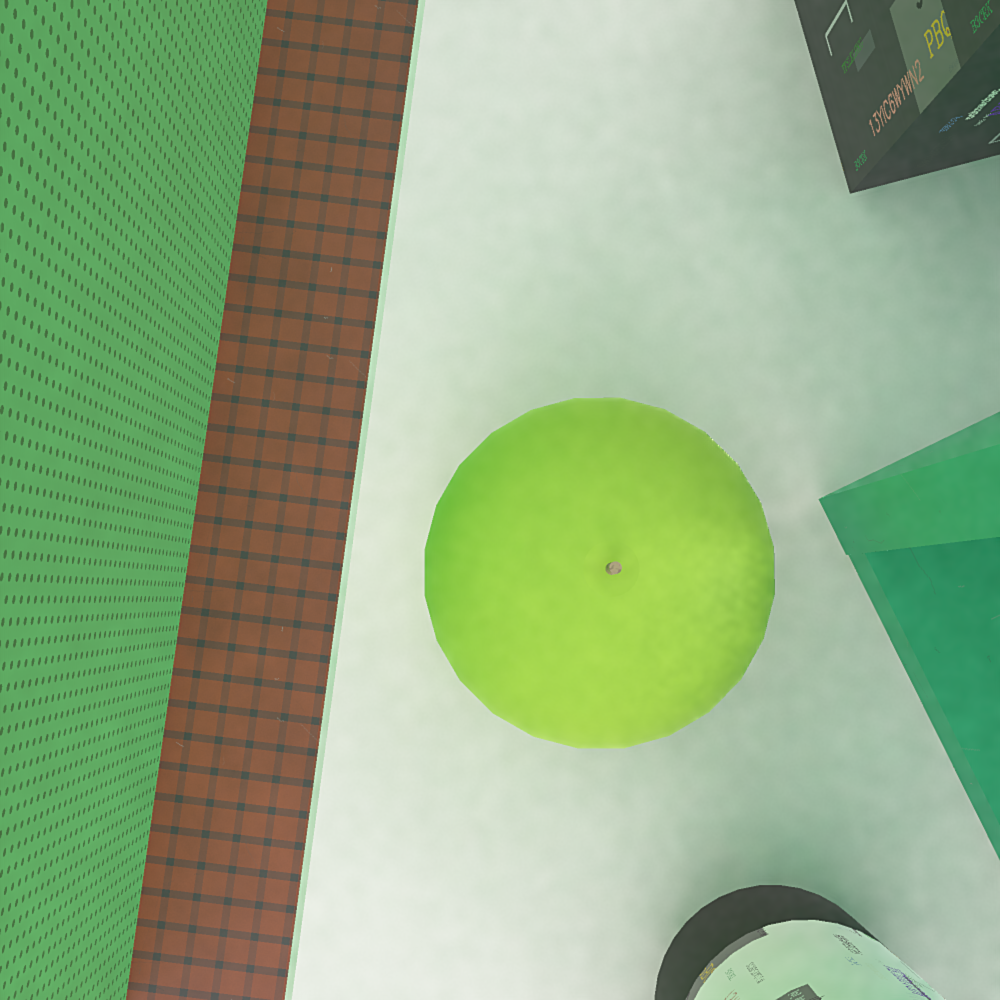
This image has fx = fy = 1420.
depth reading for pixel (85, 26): 73.9 cm.
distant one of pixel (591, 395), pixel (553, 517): Pixel (591, 395).
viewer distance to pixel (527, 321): 37.0 cm.
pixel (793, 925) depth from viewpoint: 31.6 cm.
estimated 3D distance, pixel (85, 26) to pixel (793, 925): 61.2 cm.
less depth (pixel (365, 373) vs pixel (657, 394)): Pixel (657, 394).
